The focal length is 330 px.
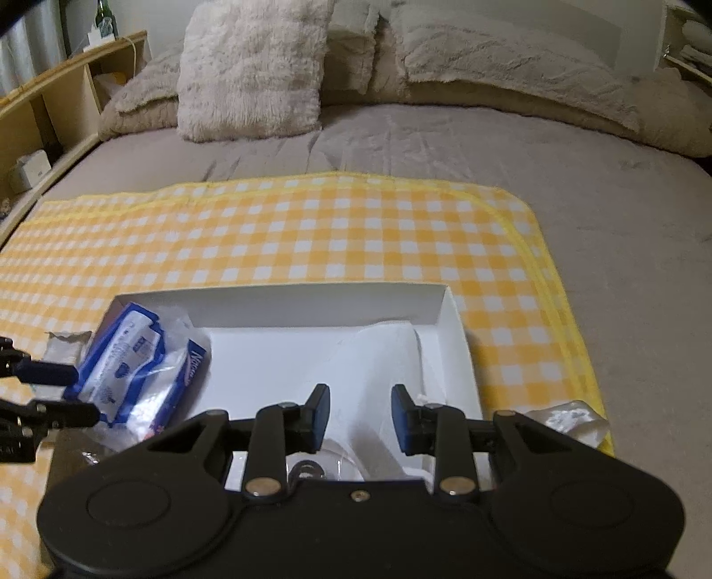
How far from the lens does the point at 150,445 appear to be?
0.212 ft

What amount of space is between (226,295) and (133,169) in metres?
0.552

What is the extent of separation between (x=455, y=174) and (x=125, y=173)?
66.2 centimetres

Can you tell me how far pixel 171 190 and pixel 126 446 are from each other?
1.412 feet

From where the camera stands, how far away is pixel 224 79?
500 millimetres

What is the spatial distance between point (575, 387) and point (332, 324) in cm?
22.8

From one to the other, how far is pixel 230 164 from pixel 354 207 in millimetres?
280

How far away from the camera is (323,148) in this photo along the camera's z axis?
0.521 m

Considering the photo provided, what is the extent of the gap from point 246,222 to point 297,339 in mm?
202

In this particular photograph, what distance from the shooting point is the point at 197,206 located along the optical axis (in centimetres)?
43.2

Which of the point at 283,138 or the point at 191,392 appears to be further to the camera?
the point at 283,138

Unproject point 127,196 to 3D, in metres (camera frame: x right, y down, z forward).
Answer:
(-0.430, -0.208, 0.467)

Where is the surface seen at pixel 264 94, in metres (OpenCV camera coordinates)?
(-0.187, -0.410, 0.514)

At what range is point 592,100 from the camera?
0.576 meters

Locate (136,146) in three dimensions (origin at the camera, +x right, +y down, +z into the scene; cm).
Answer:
(-57.3, -41.3, 61.4)

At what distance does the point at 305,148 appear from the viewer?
0.526 metres

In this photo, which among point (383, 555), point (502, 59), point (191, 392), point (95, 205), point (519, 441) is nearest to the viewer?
point (383, 555)

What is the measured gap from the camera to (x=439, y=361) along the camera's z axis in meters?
0.268

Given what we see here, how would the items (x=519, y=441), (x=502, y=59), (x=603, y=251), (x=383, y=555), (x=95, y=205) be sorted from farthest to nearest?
1. (x=502, y=59)
2. (x=95, y=205)
3. (x=603, y=251)
4. (x=519, y=441)
5. (x=383, y=555)

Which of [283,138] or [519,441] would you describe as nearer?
[519,441]

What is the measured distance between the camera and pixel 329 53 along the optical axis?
22.89 inches

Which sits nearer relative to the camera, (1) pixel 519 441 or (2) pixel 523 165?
(1) pixel 519 441

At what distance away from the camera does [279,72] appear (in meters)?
0.495
